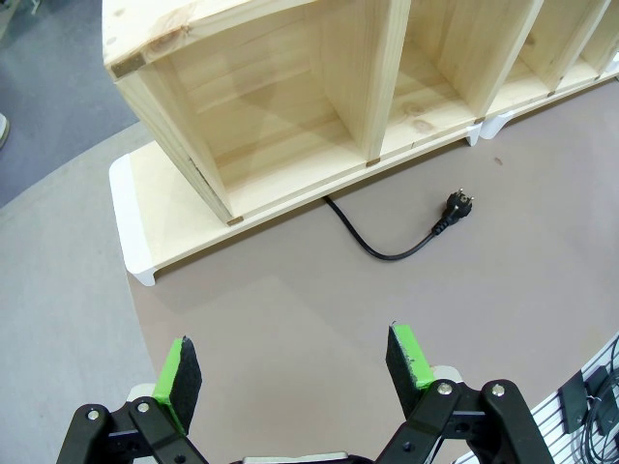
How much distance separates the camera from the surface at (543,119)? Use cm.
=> Somewhere near 52.3 cm.
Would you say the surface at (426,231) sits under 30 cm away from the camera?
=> No
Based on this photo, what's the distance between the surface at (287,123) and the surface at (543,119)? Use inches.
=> About 18.5 in apart.
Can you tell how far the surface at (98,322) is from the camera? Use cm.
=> 122.0 cm from the camera.
